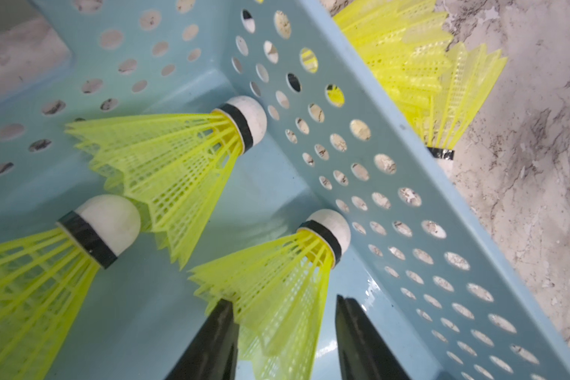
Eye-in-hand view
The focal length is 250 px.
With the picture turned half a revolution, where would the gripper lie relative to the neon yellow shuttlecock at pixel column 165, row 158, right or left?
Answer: left
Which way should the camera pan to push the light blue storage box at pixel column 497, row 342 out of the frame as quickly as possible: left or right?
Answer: left
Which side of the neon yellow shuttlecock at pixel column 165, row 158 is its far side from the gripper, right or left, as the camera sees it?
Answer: left
